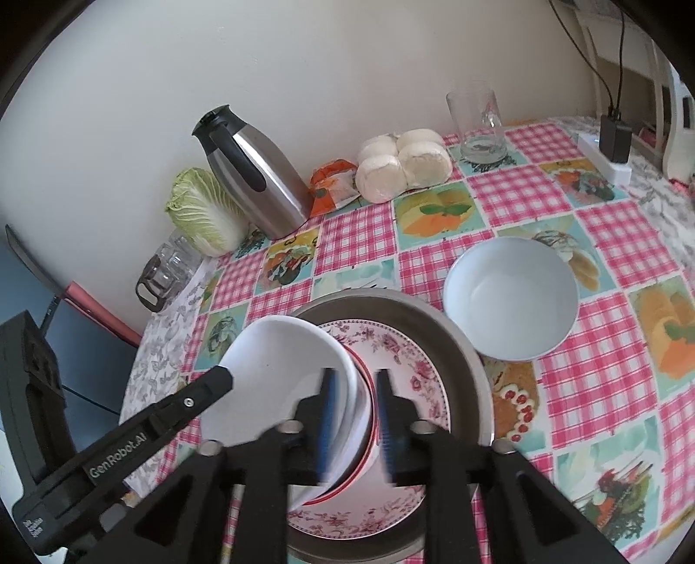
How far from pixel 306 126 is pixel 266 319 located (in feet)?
1.617

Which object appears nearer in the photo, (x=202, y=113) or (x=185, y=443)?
(x=185, y=443)

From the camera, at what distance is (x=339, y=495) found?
0.169m

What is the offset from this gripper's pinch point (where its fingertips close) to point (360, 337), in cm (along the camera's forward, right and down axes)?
(9.5, 0.6, -0.9)

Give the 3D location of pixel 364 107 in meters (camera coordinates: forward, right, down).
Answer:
(0.428, 0.025, -0.400)

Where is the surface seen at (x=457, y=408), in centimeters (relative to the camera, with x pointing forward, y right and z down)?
(15.0, 6.7, 6.6)

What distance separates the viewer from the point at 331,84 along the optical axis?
38.7 cm

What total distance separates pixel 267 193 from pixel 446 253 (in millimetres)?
310

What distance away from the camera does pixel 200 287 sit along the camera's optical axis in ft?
1.794

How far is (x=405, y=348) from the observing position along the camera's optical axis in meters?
0.194

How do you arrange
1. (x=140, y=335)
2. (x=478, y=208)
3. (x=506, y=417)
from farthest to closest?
(x=140, y=335) → (x=478, y=208) → (x=506, y=417)

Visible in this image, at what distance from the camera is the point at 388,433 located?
78 mm

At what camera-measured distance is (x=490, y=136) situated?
29.6cm

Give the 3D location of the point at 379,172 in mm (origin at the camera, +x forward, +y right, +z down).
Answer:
(345, 39, -190)

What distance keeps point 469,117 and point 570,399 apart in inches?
14.92

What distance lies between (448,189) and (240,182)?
1.096 feet

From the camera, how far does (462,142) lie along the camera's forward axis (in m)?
0.347

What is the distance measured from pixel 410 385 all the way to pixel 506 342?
85 millimetres

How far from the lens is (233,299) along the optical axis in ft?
1.448

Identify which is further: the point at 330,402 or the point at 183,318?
the point at 183,318

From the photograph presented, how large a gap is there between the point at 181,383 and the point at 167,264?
32.5 cm

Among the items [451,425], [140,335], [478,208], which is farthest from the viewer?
[140,335]

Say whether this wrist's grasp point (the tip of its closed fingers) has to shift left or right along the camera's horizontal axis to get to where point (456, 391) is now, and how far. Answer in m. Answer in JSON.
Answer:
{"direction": "right", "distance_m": 0.066}

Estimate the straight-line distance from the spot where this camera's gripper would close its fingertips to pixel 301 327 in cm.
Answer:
4.1

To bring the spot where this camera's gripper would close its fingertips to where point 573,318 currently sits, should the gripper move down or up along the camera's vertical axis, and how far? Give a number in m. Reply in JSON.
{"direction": "up", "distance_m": 0.027}

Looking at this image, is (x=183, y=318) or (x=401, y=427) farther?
(x=183, y=318)

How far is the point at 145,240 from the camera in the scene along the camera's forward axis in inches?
27.90
